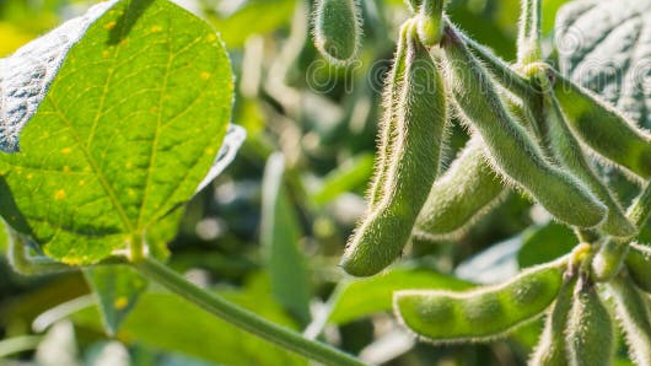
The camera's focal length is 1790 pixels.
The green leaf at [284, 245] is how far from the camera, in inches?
approximately 20.4 inches

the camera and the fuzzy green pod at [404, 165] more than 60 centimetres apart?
no

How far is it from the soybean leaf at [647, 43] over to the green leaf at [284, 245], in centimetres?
approximately 16.8 centimetres

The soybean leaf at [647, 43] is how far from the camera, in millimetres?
approximately 392 millimetres

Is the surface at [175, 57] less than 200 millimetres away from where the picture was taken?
no

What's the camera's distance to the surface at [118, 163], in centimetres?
approximately 38.4 centimetres

